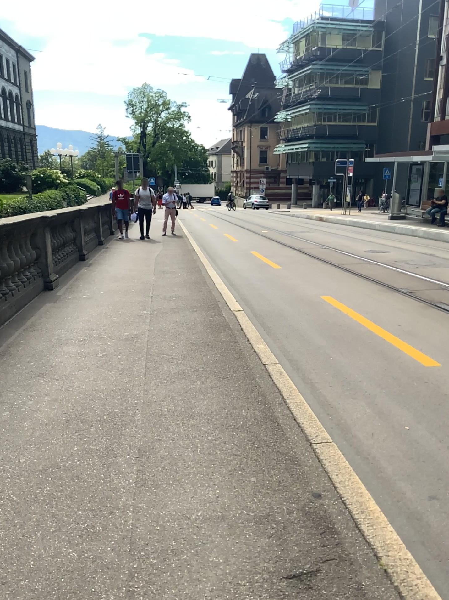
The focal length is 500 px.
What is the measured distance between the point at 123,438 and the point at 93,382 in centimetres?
100

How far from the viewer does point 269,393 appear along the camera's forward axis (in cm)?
369

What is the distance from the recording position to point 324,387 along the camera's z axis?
4093 mm

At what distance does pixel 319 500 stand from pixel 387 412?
4.63 feet

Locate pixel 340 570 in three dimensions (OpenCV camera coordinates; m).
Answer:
(0.45, 1.05, 1.96)

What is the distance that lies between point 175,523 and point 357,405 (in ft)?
6.36

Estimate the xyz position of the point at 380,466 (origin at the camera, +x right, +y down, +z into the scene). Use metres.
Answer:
(0.90, 0.96, 2.89)

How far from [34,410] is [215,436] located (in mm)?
1254

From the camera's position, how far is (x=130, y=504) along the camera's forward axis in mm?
2347

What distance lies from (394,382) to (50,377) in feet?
9.28

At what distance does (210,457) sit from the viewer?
2.78 meters

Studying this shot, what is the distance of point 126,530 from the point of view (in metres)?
2.17

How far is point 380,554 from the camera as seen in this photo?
2.06 metres

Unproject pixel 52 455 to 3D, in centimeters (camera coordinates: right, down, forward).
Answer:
(-95, 86, 277)

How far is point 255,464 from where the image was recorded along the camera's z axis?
2.71 m

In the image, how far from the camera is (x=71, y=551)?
2.03 metres

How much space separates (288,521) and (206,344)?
8.84ft

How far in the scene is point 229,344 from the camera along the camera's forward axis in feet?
16.0
